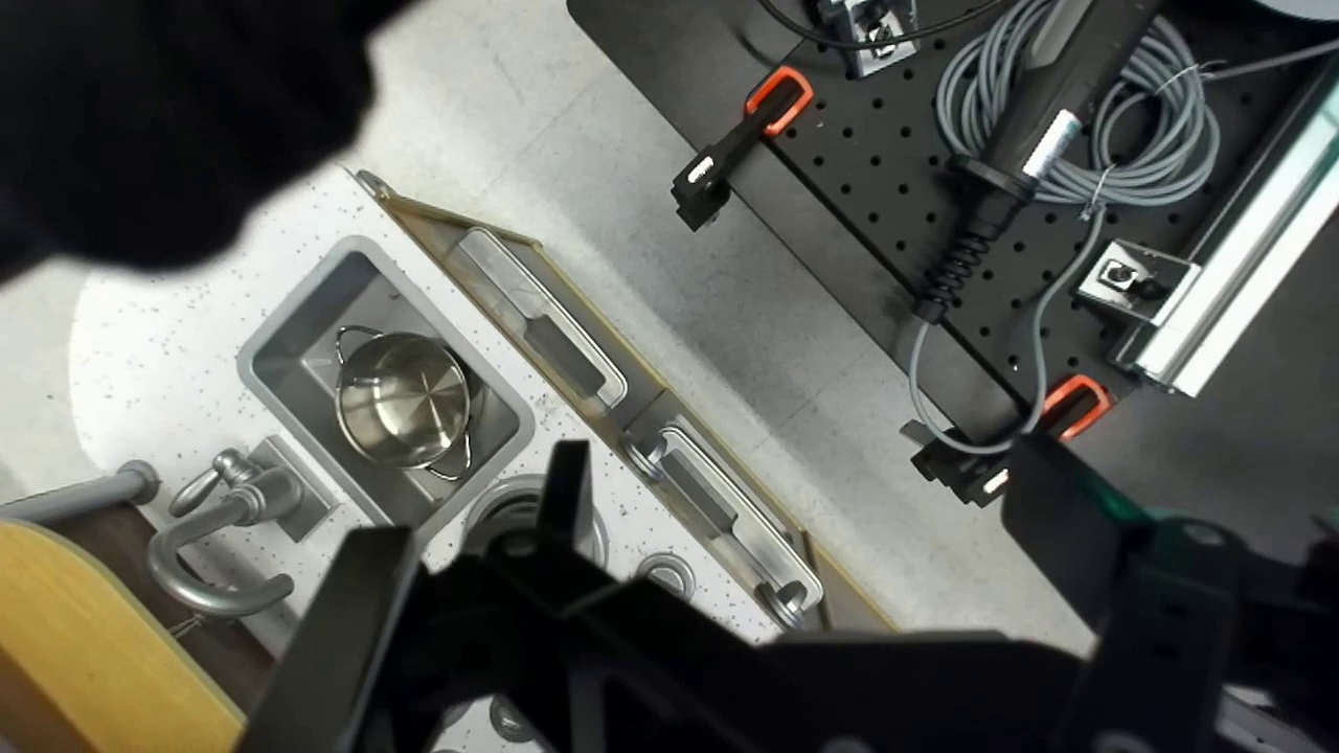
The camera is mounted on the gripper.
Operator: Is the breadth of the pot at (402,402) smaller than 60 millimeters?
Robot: Nope
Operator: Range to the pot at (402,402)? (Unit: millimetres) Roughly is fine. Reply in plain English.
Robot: In this image, the depth of the pot at (402,402) is roughly 742 millimeters.
